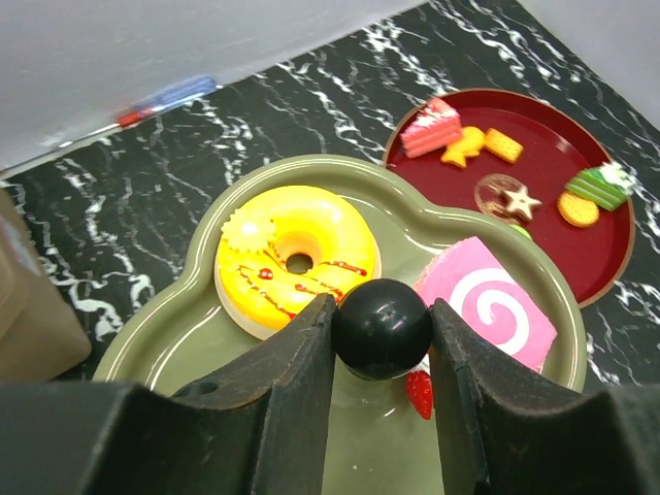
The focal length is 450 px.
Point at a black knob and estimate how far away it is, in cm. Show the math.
Location: (383, 324)
Endpoints: (343, 360), (419, 297)
Size in pixels = √((419 − 343)² + (360 − 297)²) = 99 px
Real size ≈ 2.7 cm
Depth = focal length × real size / size in pixels = 450 × 2.7 / 99 = 12.3 cm
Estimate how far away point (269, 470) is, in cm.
6.6
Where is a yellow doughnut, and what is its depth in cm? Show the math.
Location: (295, 221)
Endpoints: (218, 290), (359, 214)
Size in pixels = √((359 − 218)² + (290 − 214)²) = 160 px
Real size ≈ 6.2 cm
Depth = focal length × real size / size in pixels = 450 × 6.2 / 160 = 17.4 cm
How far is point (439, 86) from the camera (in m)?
0.600
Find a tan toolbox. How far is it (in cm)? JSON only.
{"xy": [25, 342], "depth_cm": 30.3}
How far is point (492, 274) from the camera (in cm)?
17.7
